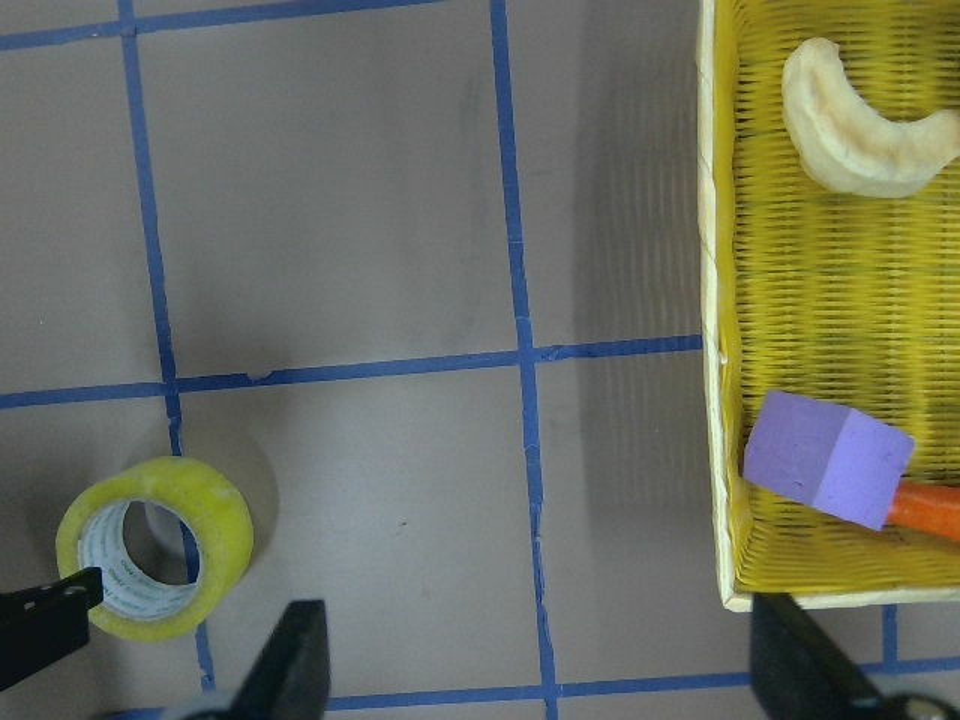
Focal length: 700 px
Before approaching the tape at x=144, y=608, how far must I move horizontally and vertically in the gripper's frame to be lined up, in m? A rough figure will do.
0.24 metres to the left and 0.14 metres down

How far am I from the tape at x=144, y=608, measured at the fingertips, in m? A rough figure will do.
about 0.39 metres

